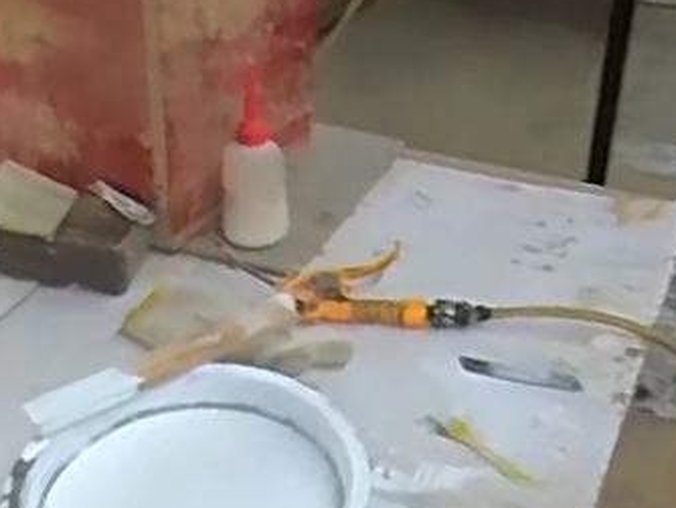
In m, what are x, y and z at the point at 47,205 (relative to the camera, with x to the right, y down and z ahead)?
(-0.261, -0.044, 1.030)

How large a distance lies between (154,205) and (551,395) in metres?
0.400

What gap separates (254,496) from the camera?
0.760 m

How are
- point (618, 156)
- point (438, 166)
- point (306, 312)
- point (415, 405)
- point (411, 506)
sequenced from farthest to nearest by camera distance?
point (618, 156), point (438, 166), point (306, 312), point (415, 405), point (411, 506)

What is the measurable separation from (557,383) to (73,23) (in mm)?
518

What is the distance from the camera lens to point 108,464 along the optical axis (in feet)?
2.510

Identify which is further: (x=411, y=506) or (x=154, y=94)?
(x=154, y=94)

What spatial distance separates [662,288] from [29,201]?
1.898 ft

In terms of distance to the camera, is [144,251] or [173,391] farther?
[144,251]

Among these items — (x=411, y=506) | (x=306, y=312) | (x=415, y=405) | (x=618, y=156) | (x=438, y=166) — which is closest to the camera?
(x=411, y=506)

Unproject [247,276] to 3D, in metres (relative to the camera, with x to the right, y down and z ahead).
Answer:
(-0.081, 0.020, 1.023)

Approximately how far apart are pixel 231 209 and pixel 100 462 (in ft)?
1.224

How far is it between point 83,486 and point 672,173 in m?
2.090

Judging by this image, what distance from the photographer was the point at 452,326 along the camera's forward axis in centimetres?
98.3

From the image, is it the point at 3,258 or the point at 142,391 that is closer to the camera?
the point at 142,391

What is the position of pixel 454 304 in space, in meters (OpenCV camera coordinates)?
(0.101, 0.044, 0.985)

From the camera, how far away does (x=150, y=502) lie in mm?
747

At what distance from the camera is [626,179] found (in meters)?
2.640

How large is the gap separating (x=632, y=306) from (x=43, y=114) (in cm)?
57.5

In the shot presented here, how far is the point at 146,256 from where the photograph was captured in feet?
3.488

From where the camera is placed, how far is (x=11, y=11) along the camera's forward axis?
1035 millimetres

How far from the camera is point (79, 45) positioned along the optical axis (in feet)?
3.304

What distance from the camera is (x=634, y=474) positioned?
1.636 m
